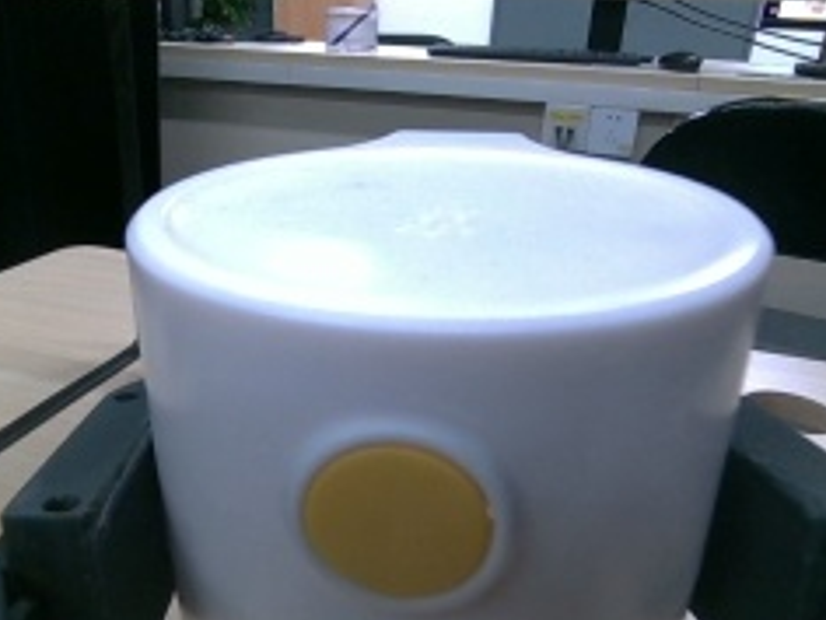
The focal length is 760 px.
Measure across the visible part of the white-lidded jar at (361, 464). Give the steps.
Physical size ≈ 5.2 cm
Edges: (159, 464), (719, 464)
Size in pixels = 719 − 159 = 560 px
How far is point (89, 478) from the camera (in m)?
0.073
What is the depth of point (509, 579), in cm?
6.1
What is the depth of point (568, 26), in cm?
177.9
